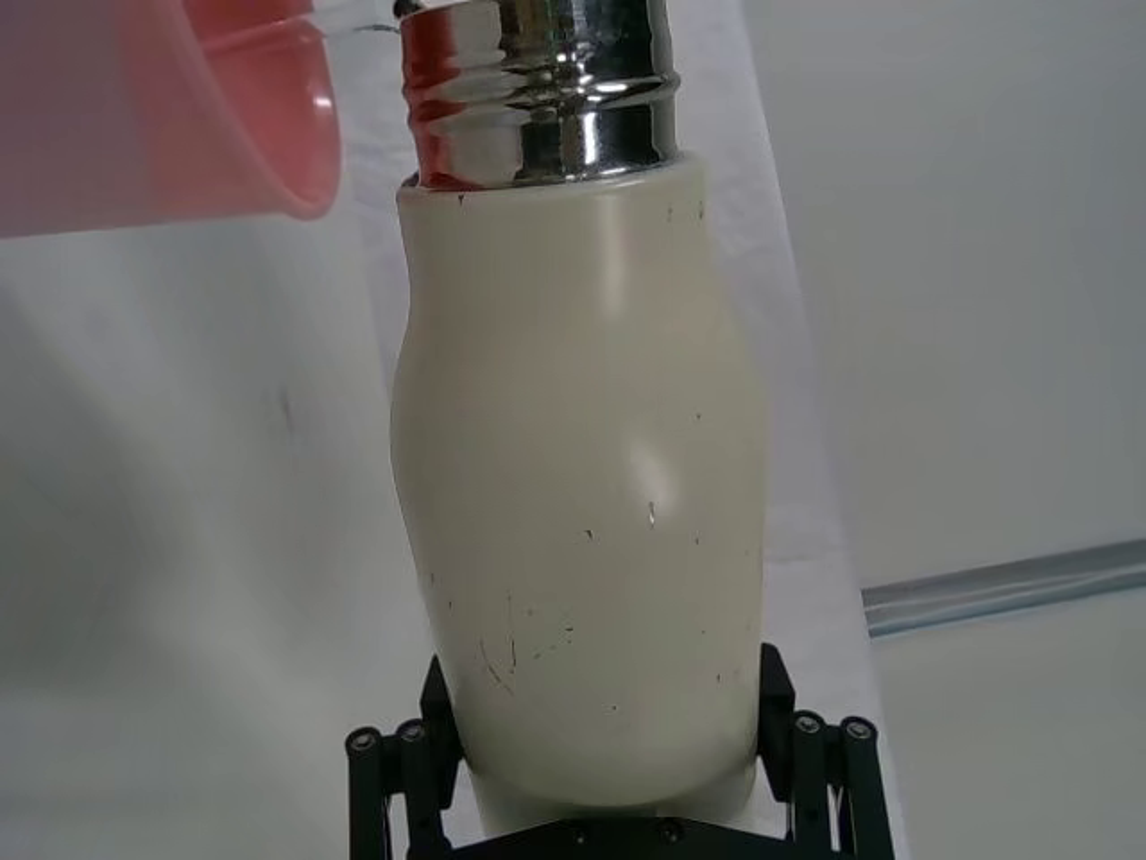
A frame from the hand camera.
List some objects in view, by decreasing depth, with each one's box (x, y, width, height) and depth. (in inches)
- white cloth: [0, 0, 879, 860], 8.5 in
- pink plastic cup: [0, 0, 340, 238], 3.3 in

